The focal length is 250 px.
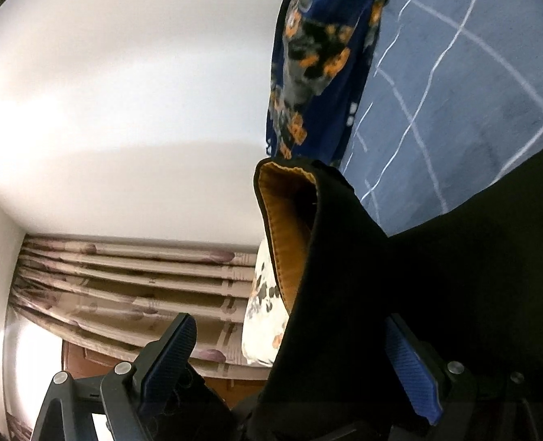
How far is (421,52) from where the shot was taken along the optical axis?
18.4cm

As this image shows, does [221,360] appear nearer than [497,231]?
No

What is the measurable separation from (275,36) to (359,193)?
383 millimetres

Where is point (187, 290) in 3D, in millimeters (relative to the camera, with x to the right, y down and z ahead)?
(-458, 365, 1256)

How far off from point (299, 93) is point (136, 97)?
1.646ft

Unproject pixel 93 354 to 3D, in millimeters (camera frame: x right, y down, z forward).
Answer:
(-1184, 816, 1139)

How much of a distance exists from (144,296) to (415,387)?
1454mm

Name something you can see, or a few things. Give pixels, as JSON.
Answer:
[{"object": "pants", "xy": [451, 296]}]

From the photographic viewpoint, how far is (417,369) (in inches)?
2.55

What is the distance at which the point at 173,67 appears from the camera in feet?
1.727

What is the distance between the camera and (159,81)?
56.0 cm

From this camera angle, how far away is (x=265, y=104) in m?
0.634

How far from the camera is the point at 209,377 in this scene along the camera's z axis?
112.0 cm

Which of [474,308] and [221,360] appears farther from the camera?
[221,360]

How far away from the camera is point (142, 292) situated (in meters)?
1.252

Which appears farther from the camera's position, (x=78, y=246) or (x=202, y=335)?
(x=78, y=246)

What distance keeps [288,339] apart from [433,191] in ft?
0.601

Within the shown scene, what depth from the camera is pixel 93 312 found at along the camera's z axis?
120.7 cm
